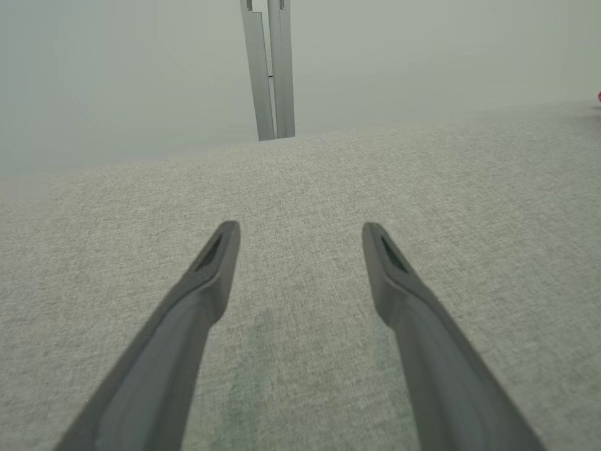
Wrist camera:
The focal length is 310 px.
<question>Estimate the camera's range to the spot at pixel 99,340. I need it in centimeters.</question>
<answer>12.3 centimeters, roughly.</answer>
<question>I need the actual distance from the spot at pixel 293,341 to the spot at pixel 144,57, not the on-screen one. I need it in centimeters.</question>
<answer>The distance is about 55.4 centimeters.</answer>
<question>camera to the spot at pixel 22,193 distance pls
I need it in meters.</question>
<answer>0.235 meters or so.</answer>
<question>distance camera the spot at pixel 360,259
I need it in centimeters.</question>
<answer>It's about 15.3 centimeters away.</answer>
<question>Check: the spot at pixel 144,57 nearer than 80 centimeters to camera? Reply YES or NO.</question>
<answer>YES</answer>
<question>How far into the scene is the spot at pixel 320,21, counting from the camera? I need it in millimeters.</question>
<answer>I'd say 521 millimeters.</answer>
